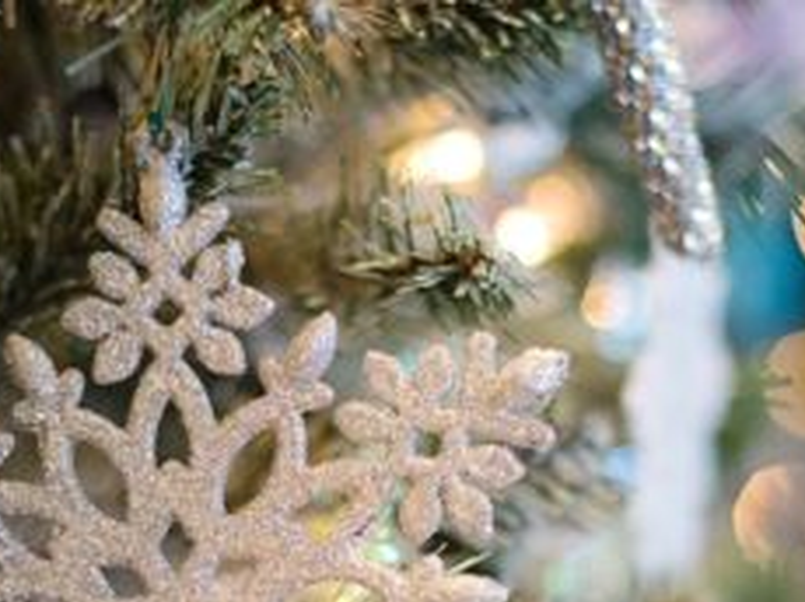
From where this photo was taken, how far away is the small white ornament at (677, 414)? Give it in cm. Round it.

Depth: 47 cm.

